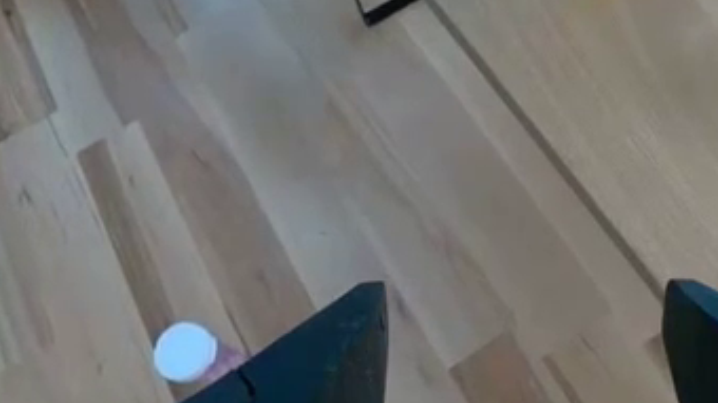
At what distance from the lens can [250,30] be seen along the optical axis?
482 mm

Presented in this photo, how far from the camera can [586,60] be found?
240mm

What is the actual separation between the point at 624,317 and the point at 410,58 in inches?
8.30

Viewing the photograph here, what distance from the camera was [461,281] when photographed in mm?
373

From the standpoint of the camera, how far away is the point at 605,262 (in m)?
0.357

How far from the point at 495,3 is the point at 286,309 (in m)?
0.212

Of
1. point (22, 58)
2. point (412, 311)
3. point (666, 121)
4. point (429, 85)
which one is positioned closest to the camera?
point (666, 121)

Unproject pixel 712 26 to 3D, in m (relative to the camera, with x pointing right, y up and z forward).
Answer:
(0.130, 0.065, 0.233)

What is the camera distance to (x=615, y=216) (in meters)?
0.213

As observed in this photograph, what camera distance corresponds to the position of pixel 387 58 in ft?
1.463

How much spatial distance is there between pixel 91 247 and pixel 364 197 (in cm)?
16.8

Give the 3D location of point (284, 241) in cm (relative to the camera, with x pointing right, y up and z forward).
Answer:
(-4.2, -2.3, 41.0)

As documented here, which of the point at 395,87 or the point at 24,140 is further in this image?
the point at 24,140

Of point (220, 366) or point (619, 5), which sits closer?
point (619, 5)

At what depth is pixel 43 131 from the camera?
488mm

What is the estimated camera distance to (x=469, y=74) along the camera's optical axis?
0.426 metres

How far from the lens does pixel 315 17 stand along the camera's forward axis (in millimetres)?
473

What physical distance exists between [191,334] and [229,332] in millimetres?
65

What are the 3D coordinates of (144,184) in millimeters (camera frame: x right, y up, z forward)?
(-130, 11, 451)

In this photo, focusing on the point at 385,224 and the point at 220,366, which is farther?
the point at 385,224

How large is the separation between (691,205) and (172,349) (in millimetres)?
238

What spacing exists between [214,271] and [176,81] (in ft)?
0.466

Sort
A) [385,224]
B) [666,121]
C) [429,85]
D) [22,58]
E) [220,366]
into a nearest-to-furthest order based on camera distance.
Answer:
[666,121] → [220,366] → [385,224] → [429,85] → [22,58]
